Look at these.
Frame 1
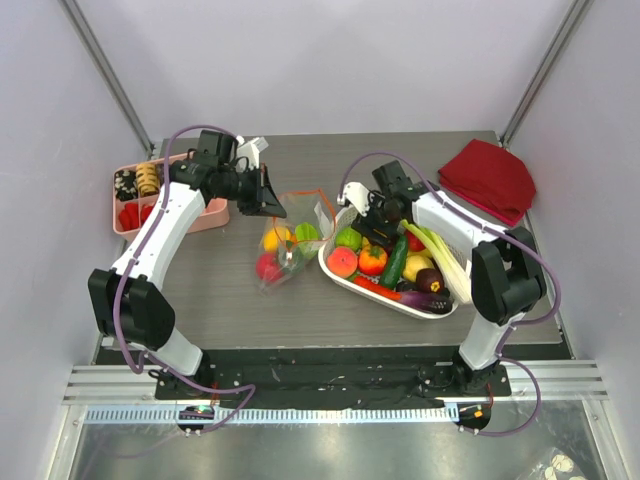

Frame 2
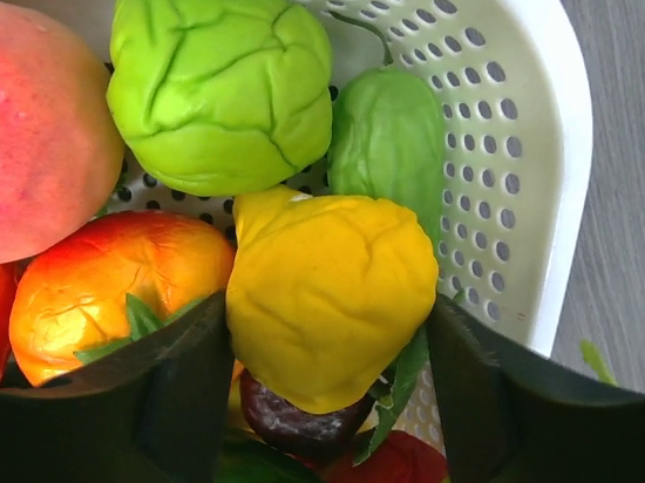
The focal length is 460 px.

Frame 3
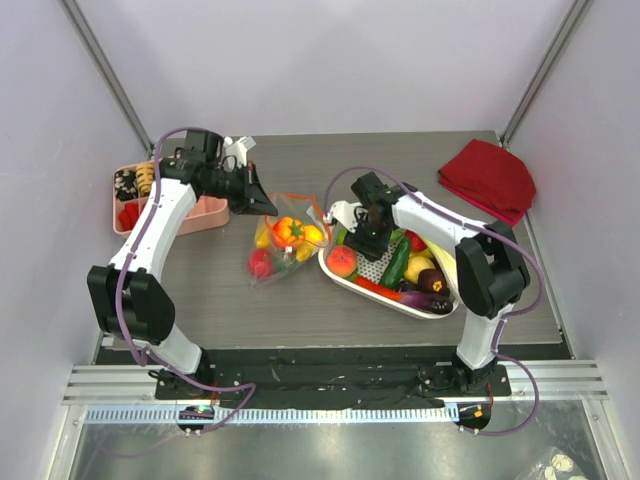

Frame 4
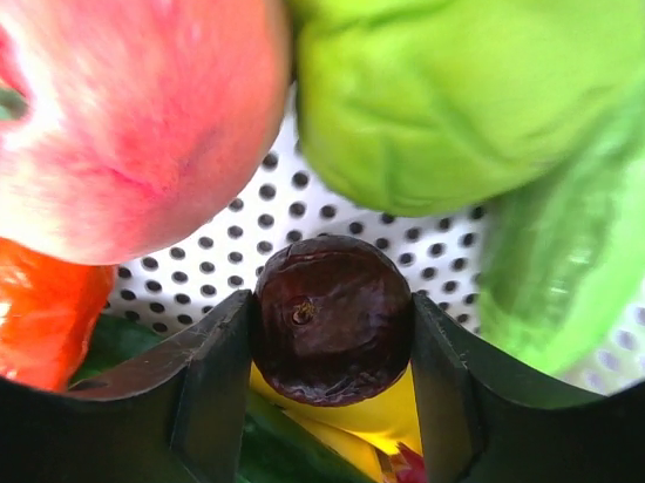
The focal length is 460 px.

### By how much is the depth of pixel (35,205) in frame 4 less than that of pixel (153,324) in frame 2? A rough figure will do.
0.07 m

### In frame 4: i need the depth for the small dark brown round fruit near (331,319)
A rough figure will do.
0.11 m

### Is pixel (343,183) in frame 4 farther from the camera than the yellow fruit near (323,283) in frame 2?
no

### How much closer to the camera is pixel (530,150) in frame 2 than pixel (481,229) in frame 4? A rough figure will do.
0.03 m

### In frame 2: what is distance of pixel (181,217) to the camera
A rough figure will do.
0.16 m

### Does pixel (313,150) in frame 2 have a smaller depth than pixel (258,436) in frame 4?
no

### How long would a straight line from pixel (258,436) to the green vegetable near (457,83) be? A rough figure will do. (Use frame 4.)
0.07 m

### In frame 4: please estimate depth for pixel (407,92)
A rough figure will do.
0.07 m

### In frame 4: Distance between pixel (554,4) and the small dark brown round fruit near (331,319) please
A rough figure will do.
0.08 m

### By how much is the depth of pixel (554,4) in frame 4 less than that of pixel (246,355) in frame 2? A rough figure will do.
0.06 m

